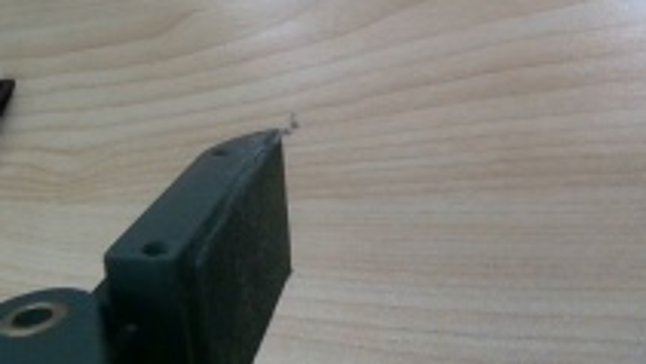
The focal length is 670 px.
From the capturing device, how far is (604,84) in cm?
15.6

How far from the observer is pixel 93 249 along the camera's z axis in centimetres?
18.9

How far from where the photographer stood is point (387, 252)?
15.2cm

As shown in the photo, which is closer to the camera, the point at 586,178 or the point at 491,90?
the point at 586,178

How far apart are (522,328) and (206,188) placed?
0.238 ft

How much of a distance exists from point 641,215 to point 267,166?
0.082 metres

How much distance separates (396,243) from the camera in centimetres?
15.2

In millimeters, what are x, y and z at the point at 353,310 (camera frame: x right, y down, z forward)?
(7, 28, 146)

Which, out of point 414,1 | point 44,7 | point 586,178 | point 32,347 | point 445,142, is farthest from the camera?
point 44,7

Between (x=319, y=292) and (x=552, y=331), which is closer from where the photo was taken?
(x=552, y=331)

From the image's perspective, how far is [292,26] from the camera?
0.221m

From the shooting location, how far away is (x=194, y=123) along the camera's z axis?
0.679ft

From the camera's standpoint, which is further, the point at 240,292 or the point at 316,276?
the point at 316,276

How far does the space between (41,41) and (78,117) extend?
62 mm

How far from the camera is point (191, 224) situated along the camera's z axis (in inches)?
3.10

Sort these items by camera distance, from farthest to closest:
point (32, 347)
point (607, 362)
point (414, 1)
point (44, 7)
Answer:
point (44, 7) > point (414, 1) > point (607, 362) > point (32, 347)

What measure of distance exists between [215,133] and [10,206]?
2.56 inches

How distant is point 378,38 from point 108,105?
3.59 inches

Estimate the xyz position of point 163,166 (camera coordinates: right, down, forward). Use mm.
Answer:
(-44, -5, 200)

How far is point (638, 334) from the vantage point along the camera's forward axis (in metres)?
0.118

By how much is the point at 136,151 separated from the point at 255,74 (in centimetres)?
4.1

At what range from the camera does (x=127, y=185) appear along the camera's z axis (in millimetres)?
201

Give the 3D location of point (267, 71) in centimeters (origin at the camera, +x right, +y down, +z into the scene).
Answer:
(-1.6, -3.4, 21.0)
